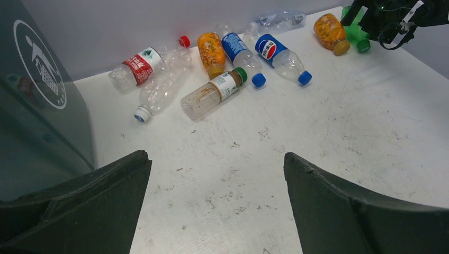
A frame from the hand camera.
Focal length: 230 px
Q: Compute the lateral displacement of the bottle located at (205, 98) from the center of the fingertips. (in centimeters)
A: 3.7 cm left.
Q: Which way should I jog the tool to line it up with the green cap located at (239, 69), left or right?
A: Right.
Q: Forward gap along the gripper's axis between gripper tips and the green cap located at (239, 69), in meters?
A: 0.377 m.
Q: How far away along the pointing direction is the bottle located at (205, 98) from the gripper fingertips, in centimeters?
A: 28.5 cm.
